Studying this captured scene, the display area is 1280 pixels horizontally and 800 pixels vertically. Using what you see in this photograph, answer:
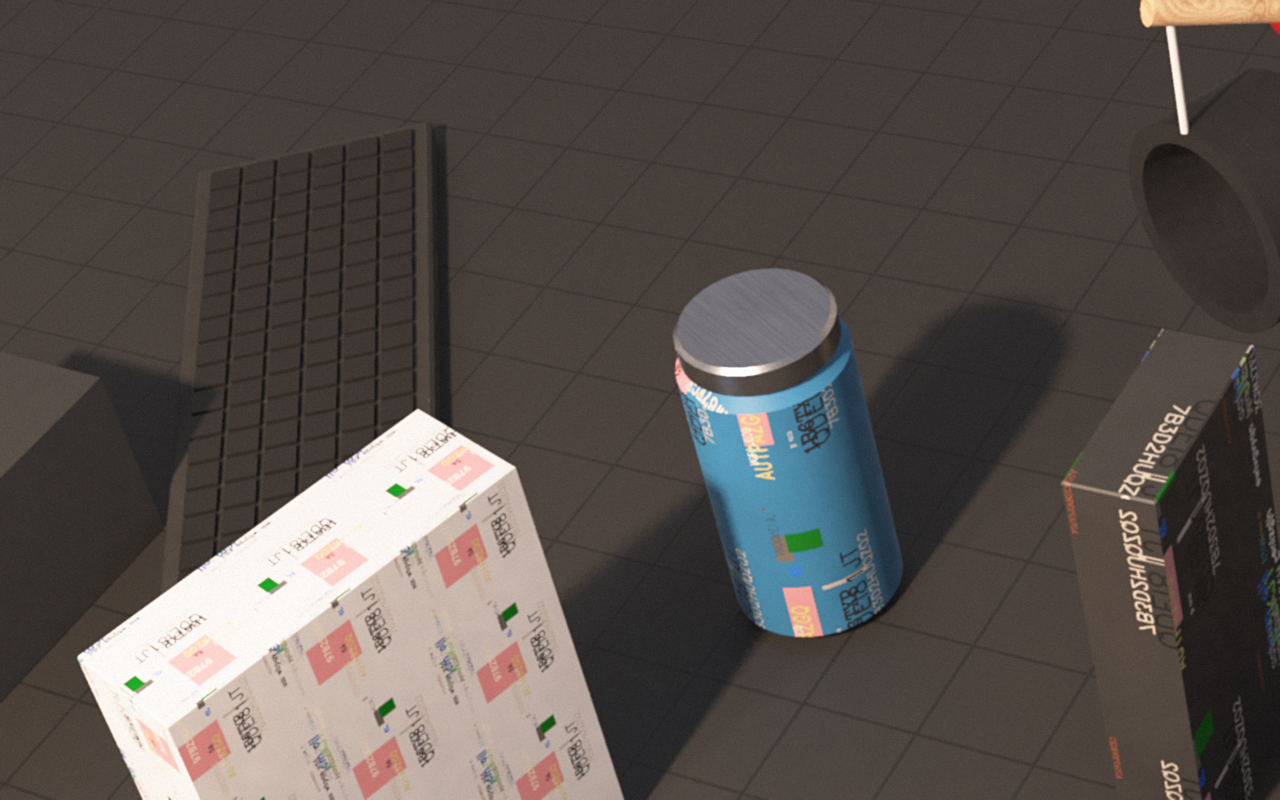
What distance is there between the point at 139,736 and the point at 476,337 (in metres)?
0.46

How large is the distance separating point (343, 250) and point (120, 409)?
14.0 centimetres

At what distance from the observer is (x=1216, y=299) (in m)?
1.27

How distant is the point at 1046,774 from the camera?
125.2cm

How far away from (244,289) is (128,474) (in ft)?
0.56

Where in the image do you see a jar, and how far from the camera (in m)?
(787, 452), 1.268 m

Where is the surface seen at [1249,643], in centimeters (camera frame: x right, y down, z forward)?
(23.0, 9.2, 118.7)

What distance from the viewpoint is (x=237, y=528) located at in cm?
145.5

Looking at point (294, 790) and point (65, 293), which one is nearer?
point (294, 790)

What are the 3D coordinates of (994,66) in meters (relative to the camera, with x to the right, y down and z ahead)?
(0.184, -0.173, 1.635)

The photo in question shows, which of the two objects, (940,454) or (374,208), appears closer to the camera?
(940,454)

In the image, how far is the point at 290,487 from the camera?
1.47 meters

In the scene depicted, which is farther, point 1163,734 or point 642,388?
point 642,388

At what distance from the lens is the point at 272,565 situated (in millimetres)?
1147

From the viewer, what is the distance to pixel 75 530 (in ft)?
4.73

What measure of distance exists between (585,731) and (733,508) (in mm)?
119

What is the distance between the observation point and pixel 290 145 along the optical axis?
5.662ft

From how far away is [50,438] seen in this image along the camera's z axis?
4.647 feet
